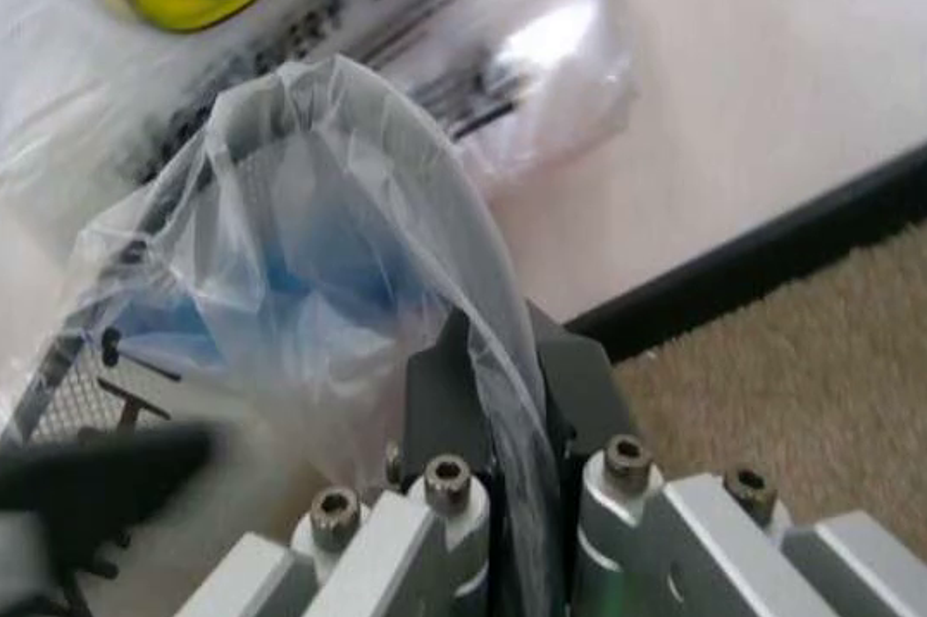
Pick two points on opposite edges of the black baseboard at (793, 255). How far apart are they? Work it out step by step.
Real size ≈ 4.5 cm
Endpoints: (776, 219), (804, 276)
Size in the image = √((804 − 776)² + (276 − 219)²) = 64 px
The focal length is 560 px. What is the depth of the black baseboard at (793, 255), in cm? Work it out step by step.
Distance from the camera = focal length × real size ÷ size in the image = 560 × 4.5 ÷ 64 = 39.4 cm
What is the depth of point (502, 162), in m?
0.318
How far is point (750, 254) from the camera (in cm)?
40.7
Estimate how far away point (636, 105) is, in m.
0.354
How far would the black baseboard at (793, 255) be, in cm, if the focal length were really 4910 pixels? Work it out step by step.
Distance from the camera = focal length × real size ÷ size in the image = 4910 × 4.5 ÷ 64 = 345.2 cm
